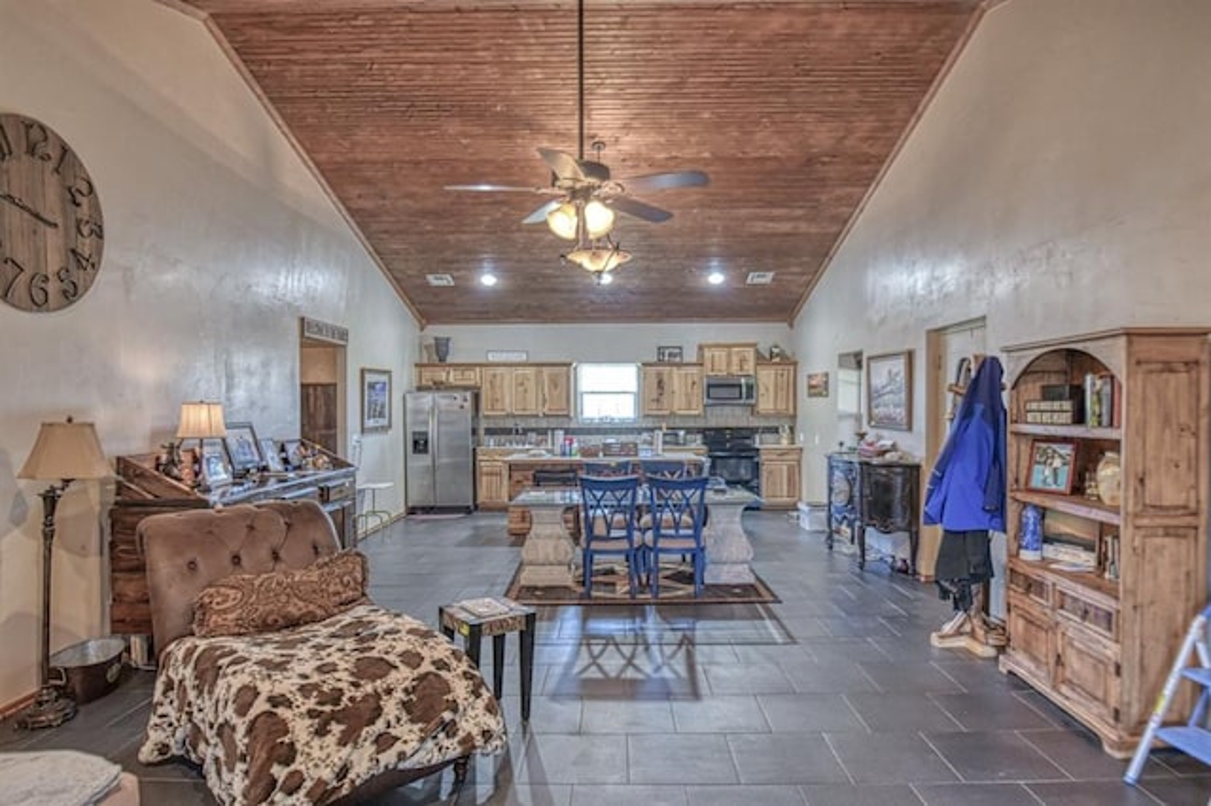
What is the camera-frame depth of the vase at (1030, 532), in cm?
377.0
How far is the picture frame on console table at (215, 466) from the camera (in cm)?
468.4
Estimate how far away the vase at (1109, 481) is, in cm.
325.8
